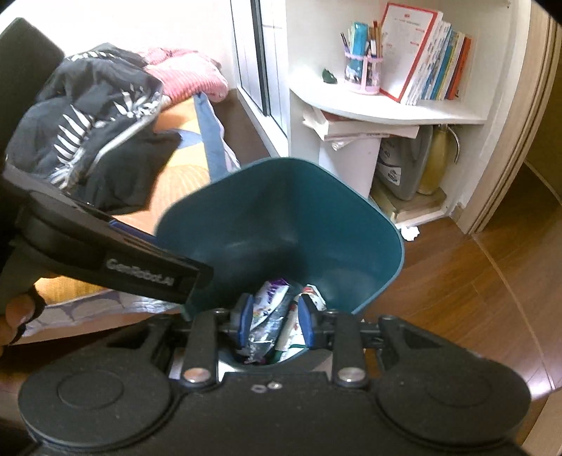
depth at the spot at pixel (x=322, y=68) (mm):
586
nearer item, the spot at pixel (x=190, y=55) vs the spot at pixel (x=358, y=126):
spot at pixel (x=358, y=126)
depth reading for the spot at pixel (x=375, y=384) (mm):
51
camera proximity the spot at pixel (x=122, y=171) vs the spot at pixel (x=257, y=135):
spot at pixel (x=122, y=171)
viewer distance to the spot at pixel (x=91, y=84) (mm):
388
